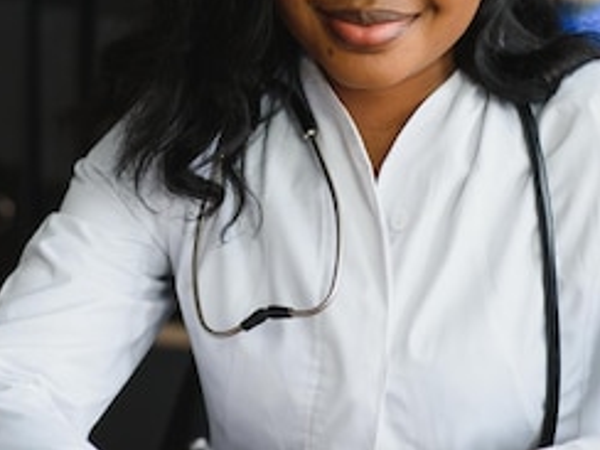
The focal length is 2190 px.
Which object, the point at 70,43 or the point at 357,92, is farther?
the point at 70,43

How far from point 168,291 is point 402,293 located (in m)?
0.18

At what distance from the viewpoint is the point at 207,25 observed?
1.58 metres

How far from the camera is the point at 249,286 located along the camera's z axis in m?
1.56

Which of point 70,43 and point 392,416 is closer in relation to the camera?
point 392,416

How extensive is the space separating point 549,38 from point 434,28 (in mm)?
146

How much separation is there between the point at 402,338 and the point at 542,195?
0.47ft

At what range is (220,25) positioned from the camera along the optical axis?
1.58 m

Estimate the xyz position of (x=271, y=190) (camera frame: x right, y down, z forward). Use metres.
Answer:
(-0.02, -0.02, 1.57)

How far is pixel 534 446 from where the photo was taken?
155 centimetres

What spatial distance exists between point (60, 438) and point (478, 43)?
436mm

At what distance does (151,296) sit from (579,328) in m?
0.31

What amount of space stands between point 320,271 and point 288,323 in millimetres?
43

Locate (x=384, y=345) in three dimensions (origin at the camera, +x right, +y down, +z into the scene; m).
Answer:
(0.06, 0.08, 1.53)

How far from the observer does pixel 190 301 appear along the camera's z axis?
61.8 inches

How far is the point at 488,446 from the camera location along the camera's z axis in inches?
60.8

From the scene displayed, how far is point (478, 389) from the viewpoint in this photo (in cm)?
153

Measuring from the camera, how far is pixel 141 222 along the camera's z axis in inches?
62.2

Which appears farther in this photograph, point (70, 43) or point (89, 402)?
point (70, 43)

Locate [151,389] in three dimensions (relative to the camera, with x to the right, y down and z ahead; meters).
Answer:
(-0.19, 0.21, 2.83)

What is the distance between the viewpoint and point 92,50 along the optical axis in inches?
94.5
